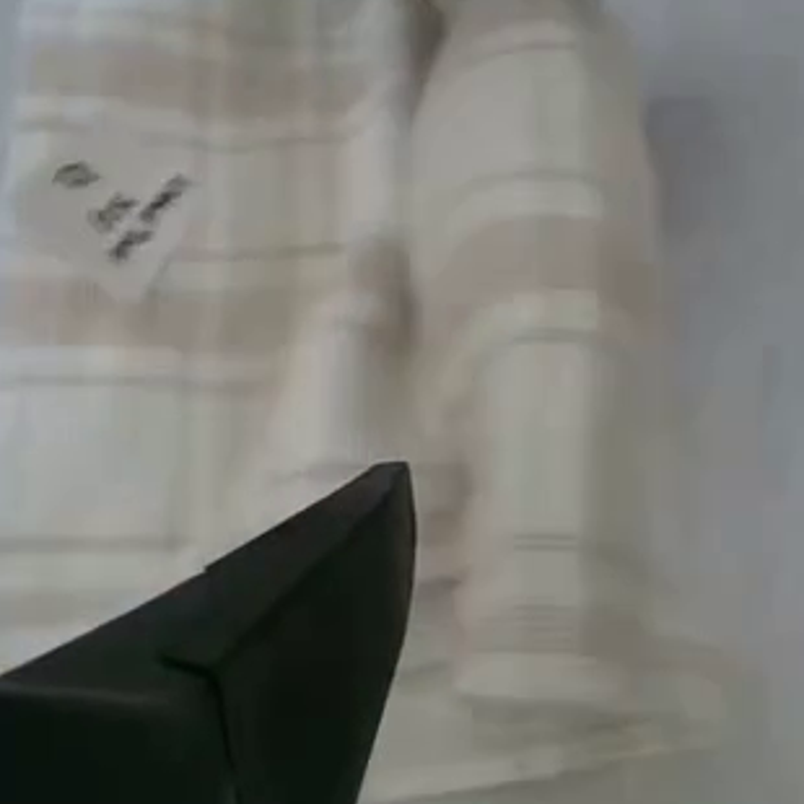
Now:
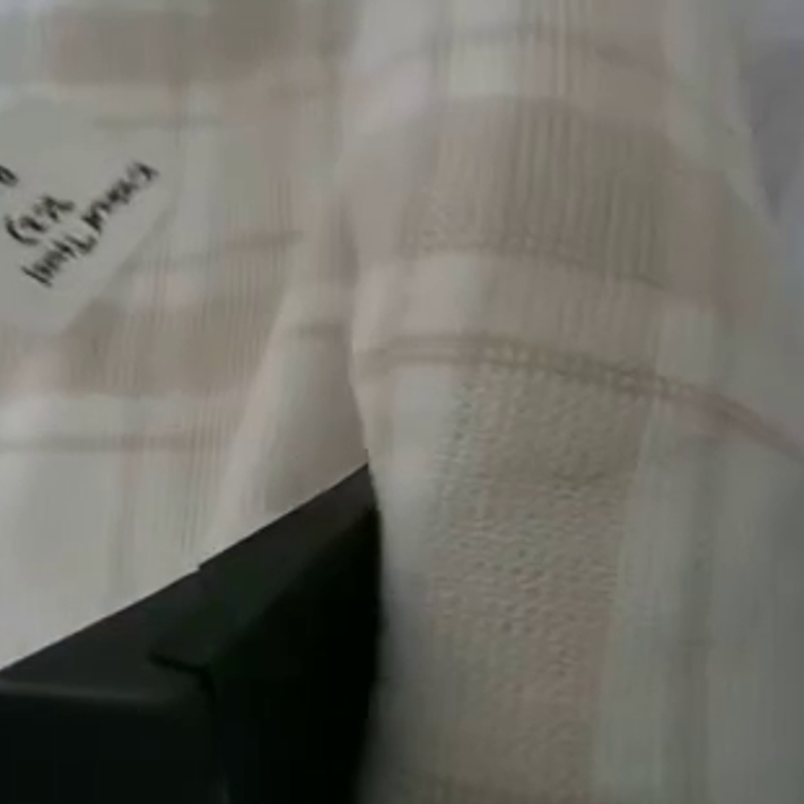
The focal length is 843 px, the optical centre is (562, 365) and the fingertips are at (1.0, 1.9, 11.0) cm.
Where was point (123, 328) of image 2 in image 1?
[173, 300]
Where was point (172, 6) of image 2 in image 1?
[196, 50]
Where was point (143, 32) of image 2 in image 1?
[175, 68]
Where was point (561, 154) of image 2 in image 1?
[604, 252]
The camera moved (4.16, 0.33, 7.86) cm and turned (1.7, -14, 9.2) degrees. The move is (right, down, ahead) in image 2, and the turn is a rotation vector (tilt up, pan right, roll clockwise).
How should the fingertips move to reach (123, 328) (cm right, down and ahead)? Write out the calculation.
In image 1: (173, 300)
Lens distortion: small
With the camera's turn undone = (173, 300) rotated by (-1.7, 14, -9.2) degrees = (398, 372)
Shift in x = 398 - 123 = 275 px
Pixels from centre = 398 - 562 = -164 px
Depth = (focal length * move right - pixels from centre * move ahead) / shift = (843 * 4.16 - (-164) * 7.86) / 275 = (3506.88 - (-1289.04)) / 275 = 4795.92 / 275 = 17.4 cm
Right of the camera = (x - centre x) * depth / focal length = (123 - 562) * 17.4 / 843 = -9.1 cm
Down from the camera = (y - centre y) * depth / focal length = (328 - 365) * 17.4 / 843 = -0.8 cm
From the fingertips = (right, down, depth) - fingertips = (-9.1, -0.8, 17.4) - (1.0, 1.9, 11.0) = (-10.1, -2.7, 6.4) cm
Would the fingertips close on that exact spot? no
